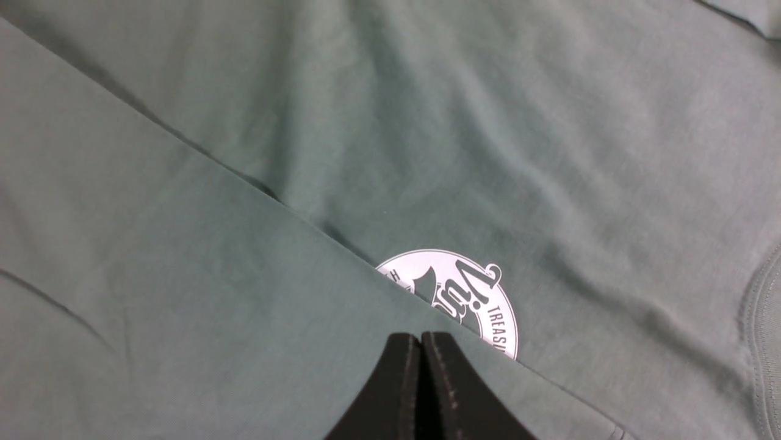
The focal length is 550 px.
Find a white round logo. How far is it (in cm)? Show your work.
Location: (437, 274)
Edges: (446, 313), (477, 264)
Size in the image = sqrt((477 - 446)**2 + (313 - 264)**2) = 58 px
Physical size ~ 2.9 cm
Depth = focal length * physical size / size in the image = 550 * 2.9 / 58 = 27.5 cm
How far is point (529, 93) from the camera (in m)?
0.31
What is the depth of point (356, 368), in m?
0.26
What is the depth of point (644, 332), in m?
0.26
